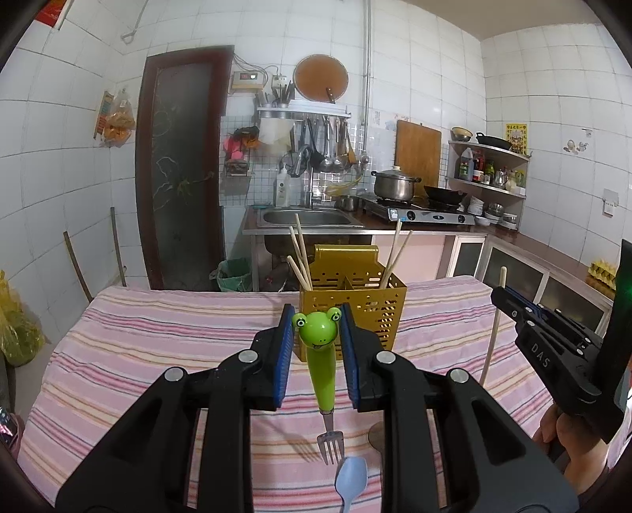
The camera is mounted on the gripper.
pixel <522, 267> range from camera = 43.7 in.
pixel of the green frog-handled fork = <321, 362>
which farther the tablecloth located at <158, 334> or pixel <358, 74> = Pixel <358, 74>.
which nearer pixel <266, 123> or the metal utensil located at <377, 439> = The metal utensil located at <377, 439>.
